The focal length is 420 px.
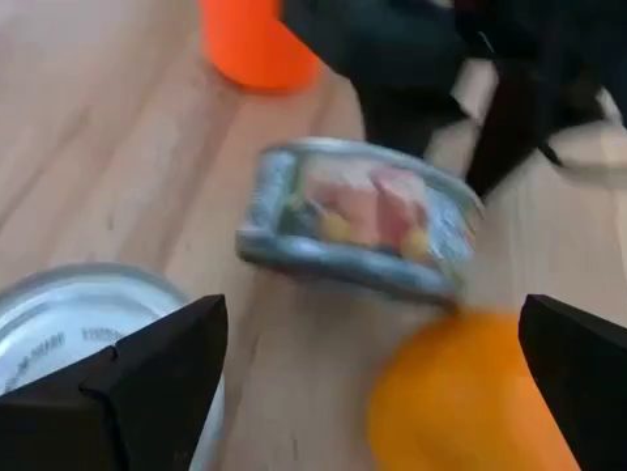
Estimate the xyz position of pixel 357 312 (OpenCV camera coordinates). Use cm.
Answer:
(2.0, 3.5, 19.1)

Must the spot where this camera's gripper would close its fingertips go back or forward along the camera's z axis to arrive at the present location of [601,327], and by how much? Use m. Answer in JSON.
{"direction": "back", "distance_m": 0.029}

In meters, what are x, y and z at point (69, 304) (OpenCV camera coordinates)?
(-0.078, 0.022, 0.138)

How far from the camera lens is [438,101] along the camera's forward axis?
133mm

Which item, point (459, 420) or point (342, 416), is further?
point (342, 416)

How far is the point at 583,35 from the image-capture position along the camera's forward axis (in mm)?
127

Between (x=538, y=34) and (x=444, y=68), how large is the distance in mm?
45

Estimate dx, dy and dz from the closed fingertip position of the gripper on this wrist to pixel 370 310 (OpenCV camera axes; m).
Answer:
(0.011, 0.015, 0.084)

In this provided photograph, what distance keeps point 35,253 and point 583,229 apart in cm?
28.4

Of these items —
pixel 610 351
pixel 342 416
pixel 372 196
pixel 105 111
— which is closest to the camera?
pixel 610 351

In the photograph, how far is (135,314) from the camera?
14.1 centimetres

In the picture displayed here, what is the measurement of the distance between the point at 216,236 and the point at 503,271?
0.148 metres

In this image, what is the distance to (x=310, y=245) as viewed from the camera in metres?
0.121

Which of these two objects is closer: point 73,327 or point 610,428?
point 610,428

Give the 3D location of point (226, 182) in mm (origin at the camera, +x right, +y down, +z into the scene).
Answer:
(-43, -27, 215)

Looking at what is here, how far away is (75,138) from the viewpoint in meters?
0.212

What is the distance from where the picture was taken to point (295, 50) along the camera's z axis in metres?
0.223

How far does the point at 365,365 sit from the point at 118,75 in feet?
0.669

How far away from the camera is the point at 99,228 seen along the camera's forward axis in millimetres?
190

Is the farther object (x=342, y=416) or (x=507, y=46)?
(x=342, y=416)

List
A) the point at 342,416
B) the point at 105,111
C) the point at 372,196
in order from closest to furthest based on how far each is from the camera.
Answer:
the point at 372,196 < the point at 342,416 < the point at 105,111

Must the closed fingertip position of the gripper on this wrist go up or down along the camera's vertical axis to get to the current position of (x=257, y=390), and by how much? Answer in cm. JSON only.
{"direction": "down", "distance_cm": 4.2}

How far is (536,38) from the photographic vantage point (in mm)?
136

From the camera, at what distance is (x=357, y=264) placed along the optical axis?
0.120m

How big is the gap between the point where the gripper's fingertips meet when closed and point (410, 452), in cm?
6.3

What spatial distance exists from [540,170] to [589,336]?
21.5 cm

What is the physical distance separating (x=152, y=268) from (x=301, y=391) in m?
0.082
